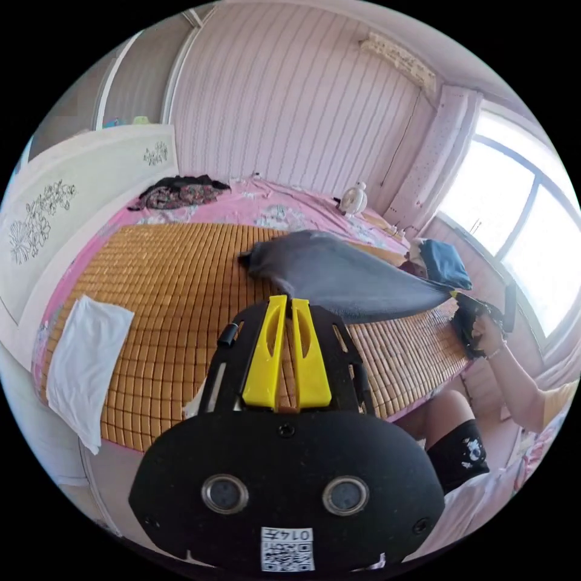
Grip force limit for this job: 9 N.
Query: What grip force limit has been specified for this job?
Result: The specified grip force limit is 9 N.
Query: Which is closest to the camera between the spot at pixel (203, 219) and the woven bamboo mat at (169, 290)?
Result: the woven bamboo mat at (169, 290)
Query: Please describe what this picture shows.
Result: A fisheye view shows a black gripper with yellow fingers in front of a bed, on which lie a dark grey garment and a white cloth, while a person at the right holds another device at the far end of the garment.
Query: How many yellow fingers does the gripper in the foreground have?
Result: The gripper has two yellow fingers.
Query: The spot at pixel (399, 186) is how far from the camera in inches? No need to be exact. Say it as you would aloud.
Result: seventy-three inches
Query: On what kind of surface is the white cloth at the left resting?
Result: It is resting on a brown mat made of small rectangular tiles, laid over a bed.
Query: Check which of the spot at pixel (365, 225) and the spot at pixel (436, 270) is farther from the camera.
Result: the spot at pixel (365, 225)
